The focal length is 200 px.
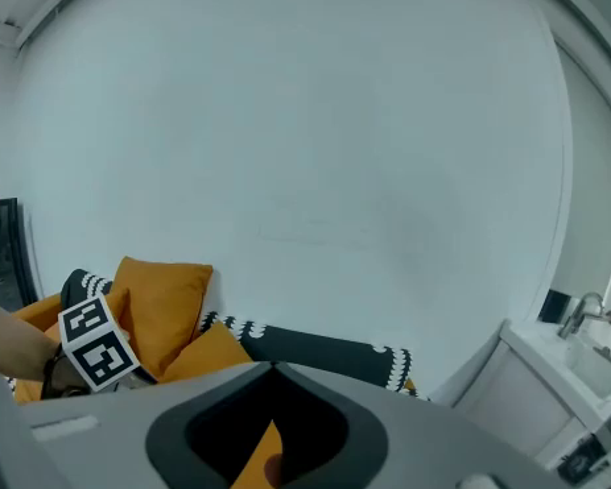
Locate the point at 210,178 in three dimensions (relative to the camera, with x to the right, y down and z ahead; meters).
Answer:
(-0.278, -0.203, 0.547)

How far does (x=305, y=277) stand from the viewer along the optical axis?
1.905 feet

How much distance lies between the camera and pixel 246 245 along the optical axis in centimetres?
57.6

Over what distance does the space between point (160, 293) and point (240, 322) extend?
0.268m

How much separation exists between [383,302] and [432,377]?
1.377 feet

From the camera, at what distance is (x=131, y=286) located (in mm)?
466

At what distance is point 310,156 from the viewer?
52.6 centimetres

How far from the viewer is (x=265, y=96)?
1.639ft

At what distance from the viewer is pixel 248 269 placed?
58.7 centimetres

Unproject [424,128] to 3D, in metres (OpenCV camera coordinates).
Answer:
(0.333, -0.324, 0.492)

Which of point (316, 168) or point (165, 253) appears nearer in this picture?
point (316, 168)

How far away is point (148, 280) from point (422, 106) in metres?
0.945

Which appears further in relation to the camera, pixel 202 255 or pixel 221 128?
pixel 202 255

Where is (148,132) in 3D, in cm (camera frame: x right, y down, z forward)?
(-52.0, -40.6, 52.3)

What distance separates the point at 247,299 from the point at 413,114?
73.8 cm

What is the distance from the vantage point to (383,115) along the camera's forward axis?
0.494 metres

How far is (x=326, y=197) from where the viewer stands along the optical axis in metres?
0.542

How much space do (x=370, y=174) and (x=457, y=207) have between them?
0.278 meters

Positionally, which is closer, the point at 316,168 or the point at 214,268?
the point at 316,168

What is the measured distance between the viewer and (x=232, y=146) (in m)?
0.529

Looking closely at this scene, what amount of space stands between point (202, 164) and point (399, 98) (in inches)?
23.33
